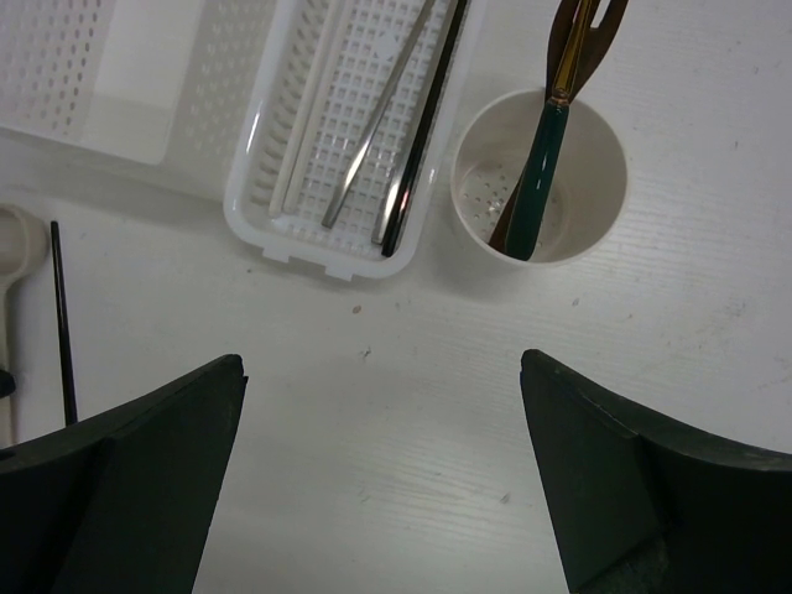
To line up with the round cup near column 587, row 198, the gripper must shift right.
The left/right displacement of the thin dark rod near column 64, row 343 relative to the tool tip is 20.4 cm to the left.
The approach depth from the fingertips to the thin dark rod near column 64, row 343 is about 9.5 cm.
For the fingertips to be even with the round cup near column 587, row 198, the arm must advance 11.5 cm.
